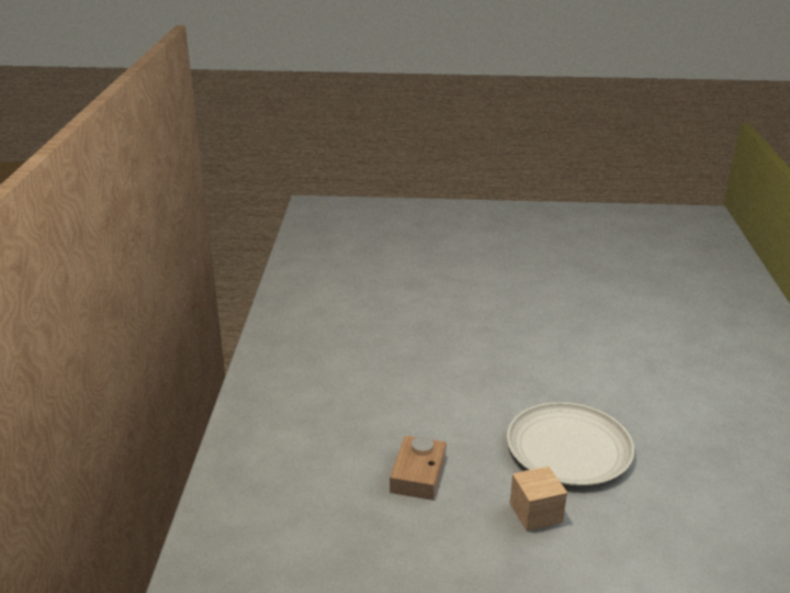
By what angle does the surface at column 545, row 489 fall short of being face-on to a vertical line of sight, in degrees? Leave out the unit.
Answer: 0
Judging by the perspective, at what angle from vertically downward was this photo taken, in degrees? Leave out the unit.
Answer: 59
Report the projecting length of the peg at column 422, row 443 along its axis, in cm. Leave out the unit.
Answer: 1
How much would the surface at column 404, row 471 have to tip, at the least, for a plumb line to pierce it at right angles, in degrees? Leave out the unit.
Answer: 0
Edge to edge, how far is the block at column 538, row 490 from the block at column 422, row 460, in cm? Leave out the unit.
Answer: 10
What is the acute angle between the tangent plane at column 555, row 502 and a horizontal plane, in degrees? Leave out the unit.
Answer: 90
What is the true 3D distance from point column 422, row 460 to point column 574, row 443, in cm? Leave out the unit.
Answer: 23
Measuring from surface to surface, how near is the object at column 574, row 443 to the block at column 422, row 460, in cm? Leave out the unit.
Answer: 9
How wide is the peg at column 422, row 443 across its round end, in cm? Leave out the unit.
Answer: 3
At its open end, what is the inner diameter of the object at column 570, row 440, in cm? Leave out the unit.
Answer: 17
